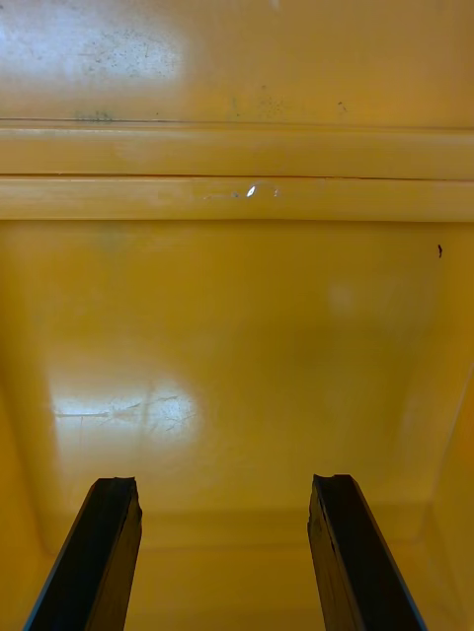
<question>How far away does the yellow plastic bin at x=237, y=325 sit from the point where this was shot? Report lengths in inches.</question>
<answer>Approximately 9.1 in.</answer>
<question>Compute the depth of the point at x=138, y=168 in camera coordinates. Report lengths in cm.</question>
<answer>Its depth is about 13.4 cm.</answer>
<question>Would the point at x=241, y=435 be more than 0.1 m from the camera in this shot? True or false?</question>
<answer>True.</answer>
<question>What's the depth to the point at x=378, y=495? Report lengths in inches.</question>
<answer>That's 11.6 in.</answer>
